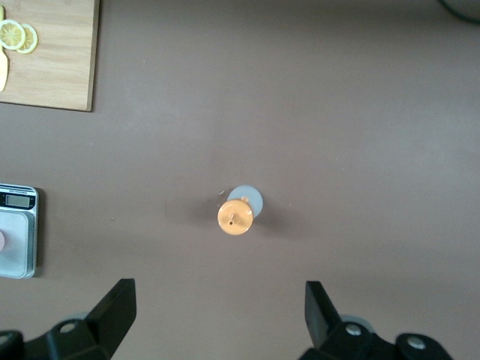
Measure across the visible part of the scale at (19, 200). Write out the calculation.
Physical size ≈ 19.7 cm
Edge pixels: (19, 185), (19, 277)
Size in pixels = 277 - 185 = 92 px
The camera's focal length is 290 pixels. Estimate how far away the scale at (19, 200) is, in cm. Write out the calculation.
Depth = focal length * physical size / size in pixels = 290 * 19.7 / 92 = 62.1 cm
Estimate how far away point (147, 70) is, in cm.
58.9
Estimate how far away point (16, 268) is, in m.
0.61
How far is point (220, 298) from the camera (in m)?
0.61
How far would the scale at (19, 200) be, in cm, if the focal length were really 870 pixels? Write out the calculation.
Depth = focal length * physical size / size in pixels = 870 * 19.7 / 92 = 186.3 cm
